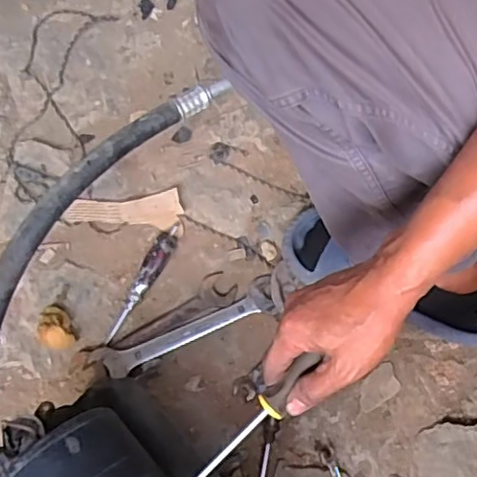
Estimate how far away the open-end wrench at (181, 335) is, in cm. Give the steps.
Opposite edges: (104, 367), (269, 291)
Physical size across the view ≈ 23.7 cm
Size in pixels = √((269 - 104)² + (367 - 291)²) = 182 px
Focal length ≈ 600 px
Distance from the camera = focal length × physical size / size in pixels = 600 × 23.7 / 182 = 78.1 cm
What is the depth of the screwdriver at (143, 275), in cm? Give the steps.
Opposite edges: (179, 221), (105, 344)
Physical size across the view ≈ 19.2 cm
Size in pixels = √((179 - 105)² + (344 - 221)²) = 144 px
Distance from the camera = focal length × physical size / size in pixels = 600 × 19.2 / 144 = 80.0 cm
